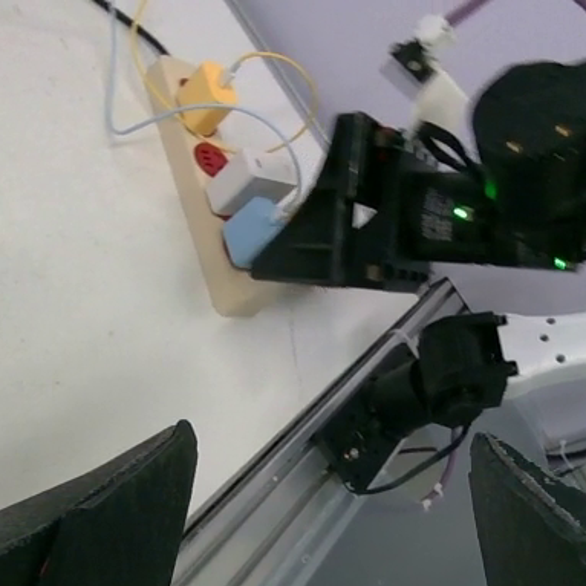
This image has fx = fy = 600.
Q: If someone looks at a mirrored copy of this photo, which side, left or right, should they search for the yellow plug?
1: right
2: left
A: 1: right
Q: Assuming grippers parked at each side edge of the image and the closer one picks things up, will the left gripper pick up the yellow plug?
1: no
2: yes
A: 2: yes
